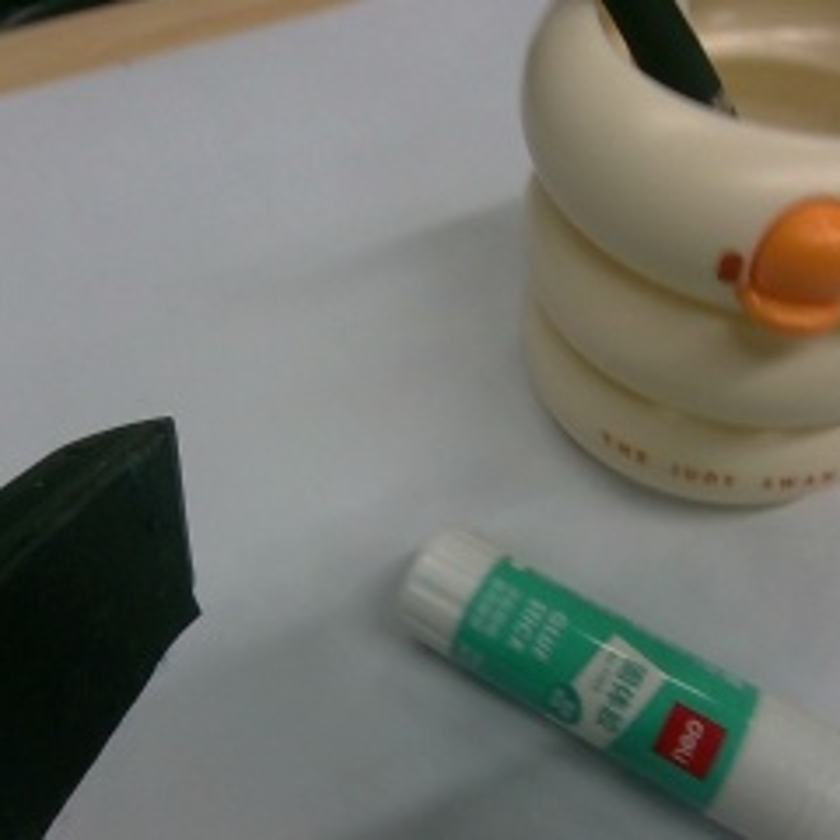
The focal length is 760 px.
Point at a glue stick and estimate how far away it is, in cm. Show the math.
Position in the image: (642, 701)
Endpoints: (616, 756), (674, 648)
Apparent span = √((674 − 616)² + (756 − 648)²) = 123 px
True span ≈ 2.3 cm
Depth = focal length × true span / apparent span = 760 × 2.3 / 123 = 14.2 cm
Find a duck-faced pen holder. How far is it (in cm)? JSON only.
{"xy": [810, 246], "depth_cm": 11.3}
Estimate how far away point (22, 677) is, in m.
0.061
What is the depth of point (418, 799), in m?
0.155
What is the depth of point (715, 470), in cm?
16.9
